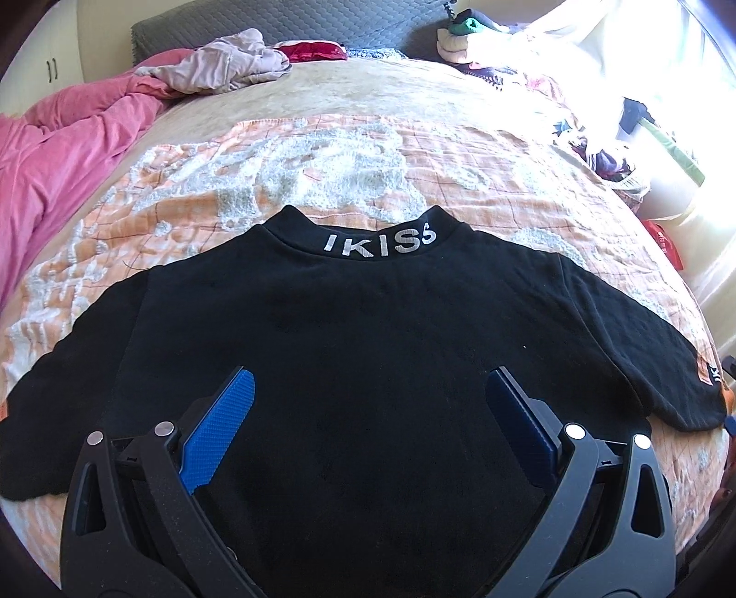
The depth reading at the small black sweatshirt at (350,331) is 174 mm.
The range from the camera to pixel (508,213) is 285 mm.
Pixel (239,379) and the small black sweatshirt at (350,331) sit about 85 mm from each other.
